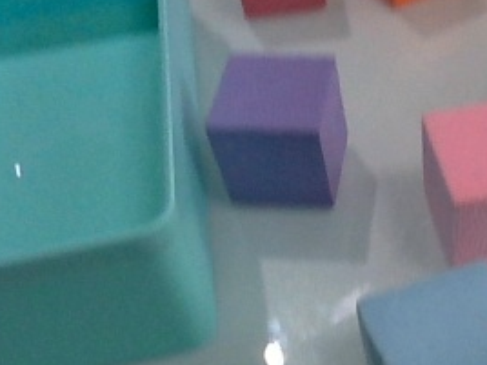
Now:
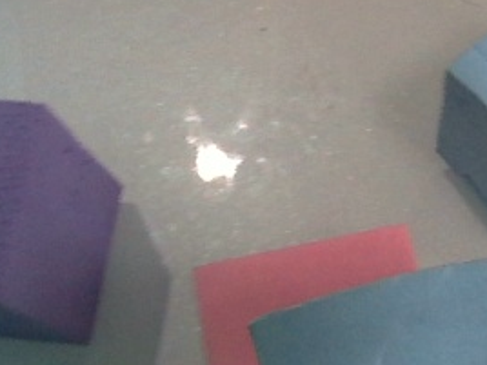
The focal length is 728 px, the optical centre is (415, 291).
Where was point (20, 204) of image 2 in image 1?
[328, 94]
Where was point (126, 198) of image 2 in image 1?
[350, 141]
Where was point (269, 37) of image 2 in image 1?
[426, 67]
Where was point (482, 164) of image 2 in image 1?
out of view
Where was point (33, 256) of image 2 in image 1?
[328, 126]
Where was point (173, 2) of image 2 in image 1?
[368, 53]
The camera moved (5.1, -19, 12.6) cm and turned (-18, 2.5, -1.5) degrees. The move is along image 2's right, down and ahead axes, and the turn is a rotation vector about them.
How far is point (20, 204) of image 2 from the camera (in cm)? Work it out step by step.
Match in image 1: (328, 94)
Lens distortion: small
Without the rotation = (328, 94) rotated by (18, -2.5, 1.5) degrees = (289, -190)
Disparity in y = -190 - 204 = -394 px
Pixels from centre = -190 - 291 = -481 px
Depth = (focal length × move down - pixels from centre × move ahead) / disparity = (728 × (-19) - (-481) × 12.6) / (-394) = (-13832 - (-6060.6)) / (-394) = -7771.4 / (-394) = 19.7 cm
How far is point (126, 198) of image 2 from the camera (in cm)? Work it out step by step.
Match in image 1: (350, 141)
Lens distortion: small
Without the rotation = (350, 141) rotated by (18, -2.5, 1.5) degrees = (315, -127)
Disparity in y = -127 - 198 = -325 px
Pixels from centre = -127 - 291 = -418 px
Depth = (focal length × move down - pixels from centre × move ahead) / disparity = (728 × (-19) - (-418) × 12.6) / (-325) = (-13832 - (-5266.8)) / (-325) = -8565.2 / (-325) = 26.4 cm
